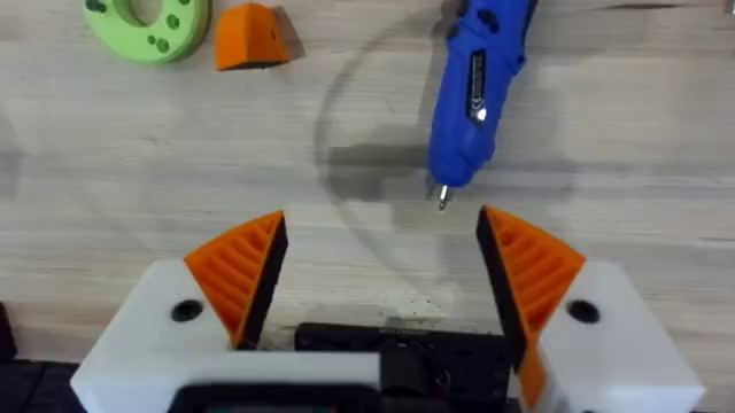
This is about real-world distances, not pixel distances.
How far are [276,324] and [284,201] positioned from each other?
0.12m

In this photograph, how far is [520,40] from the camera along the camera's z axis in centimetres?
27.5

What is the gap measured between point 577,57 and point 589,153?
7.3cm

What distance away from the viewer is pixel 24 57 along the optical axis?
33.8cm

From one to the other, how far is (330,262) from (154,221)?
0.16m

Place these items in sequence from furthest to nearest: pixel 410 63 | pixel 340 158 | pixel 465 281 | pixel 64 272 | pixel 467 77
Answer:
pixel 64 272 > pixel 465 281 > pixel 340 158 > pixel 410 63 > pixel 467 77

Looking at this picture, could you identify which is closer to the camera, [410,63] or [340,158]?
[410,63]

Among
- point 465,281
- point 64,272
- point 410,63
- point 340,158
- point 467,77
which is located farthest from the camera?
point 64,272

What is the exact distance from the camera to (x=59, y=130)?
1.164 ft

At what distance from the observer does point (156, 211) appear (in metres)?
0.37

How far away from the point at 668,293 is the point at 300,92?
35.1cm

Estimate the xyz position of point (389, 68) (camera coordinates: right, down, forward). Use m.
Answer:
(0.013, -0.100, 0.318)

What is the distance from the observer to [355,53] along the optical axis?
0.32 m

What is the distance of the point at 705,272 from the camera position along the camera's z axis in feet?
1.15

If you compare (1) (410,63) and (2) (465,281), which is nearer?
(1) (410,63)

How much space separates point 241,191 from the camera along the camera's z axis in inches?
14.15

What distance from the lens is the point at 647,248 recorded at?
347 mm

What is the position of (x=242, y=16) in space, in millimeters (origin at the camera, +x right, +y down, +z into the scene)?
(-78, -111, 253)

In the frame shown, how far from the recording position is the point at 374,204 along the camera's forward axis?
35.4 cm

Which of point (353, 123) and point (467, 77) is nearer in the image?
point (467, 77)

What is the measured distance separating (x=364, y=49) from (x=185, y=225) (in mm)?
218

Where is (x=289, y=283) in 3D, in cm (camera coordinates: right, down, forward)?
(-7.5, 7.7, 38.4)
